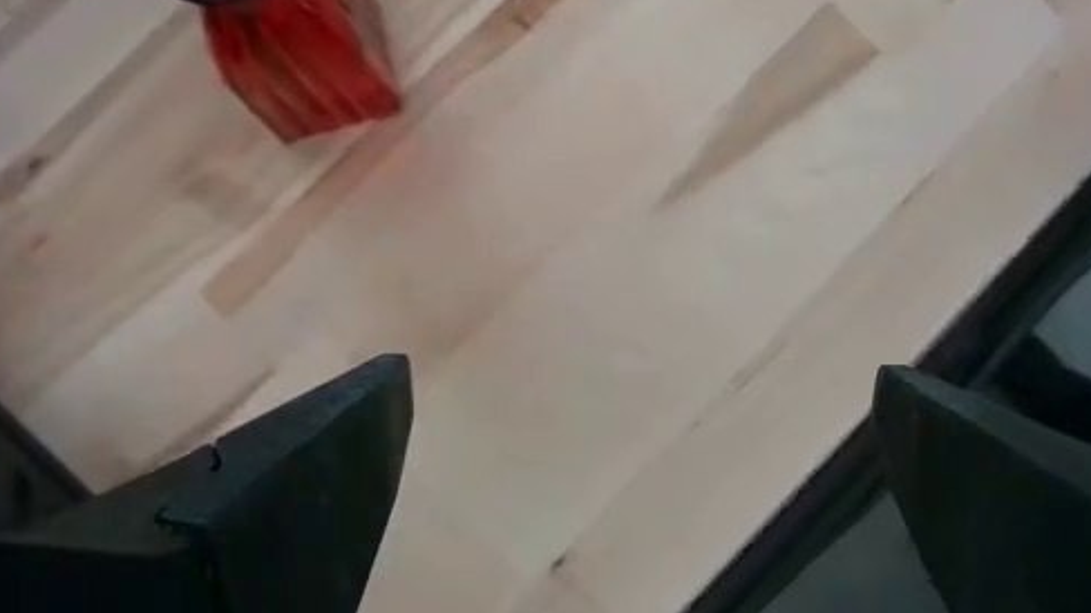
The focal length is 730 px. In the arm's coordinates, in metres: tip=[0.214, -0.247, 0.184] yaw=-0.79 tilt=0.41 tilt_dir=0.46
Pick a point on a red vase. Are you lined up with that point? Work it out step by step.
Red vase: at (293, 7)
Spot straight below the gripper: (554, 339)
Offset right in the picture ≈ -0.082 m
Offset up in the picture ≈ 0.101 m
Picture right, in the arm's axes = (cos(yaw), sin(yaw)) = (cos(-0.79), sin(-0.79)) = (0.704, -0.710)
Picture up, in the arm's axes = (-sin(yaw), cos(yaw)) = (0.710, 0.704)
Move = offset right · picture right + offset up · picture up = -0.082 · (0.704, -0.710) + 0.101 · (0.710, 0.704) = (0.014, 0.129) m
Target = tip + move = (0.214, -0.247) + (0.014, 0.129) = (0.228, -0.118) m
Distance to move = √(0.014² + 0.129²) = 0.130 m
Lined up (within 0.02 m)? 0.130 ≥ 0.02, so no
